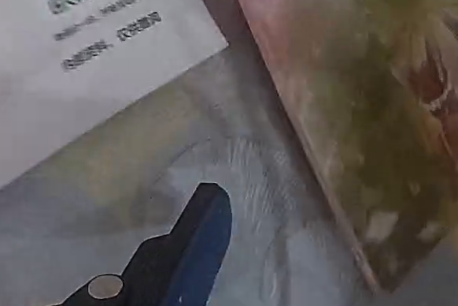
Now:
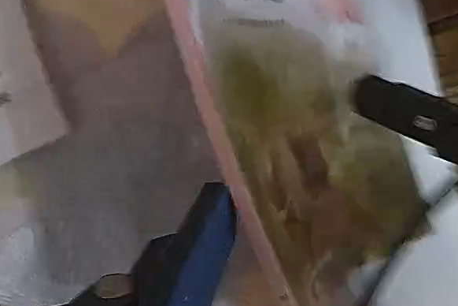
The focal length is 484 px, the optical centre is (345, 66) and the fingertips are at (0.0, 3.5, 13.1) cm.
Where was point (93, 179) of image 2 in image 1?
[260, 90]
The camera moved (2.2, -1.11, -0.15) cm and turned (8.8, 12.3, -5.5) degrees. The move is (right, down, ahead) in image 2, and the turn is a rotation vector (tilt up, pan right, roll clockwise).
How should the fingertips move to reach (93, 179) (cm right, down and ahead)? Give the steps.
Match in image 1: (260, 90)
Lens distortion: too large to triangulate
Depth: about 14.1 cm
Right of the camera: about -8.3 cm
Down from the camera: about 3.7 cm
Offset = (right, down, depth) - fingertips = (-8.3, 3.7, 14.1) - (0.0, 3.5, 13.1) = (-8.3, 0.2, 1.0) cm
Between the fingers? no
